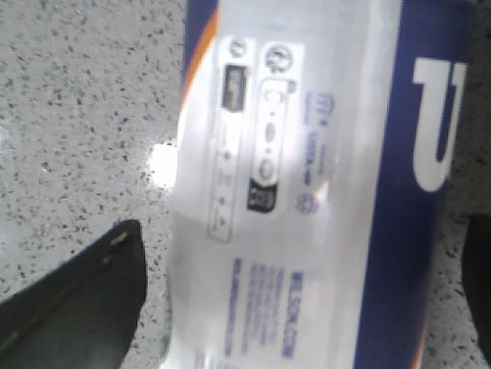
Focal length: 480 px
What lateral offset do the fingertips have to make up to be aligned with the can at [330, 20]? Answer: right by 0.002 meters
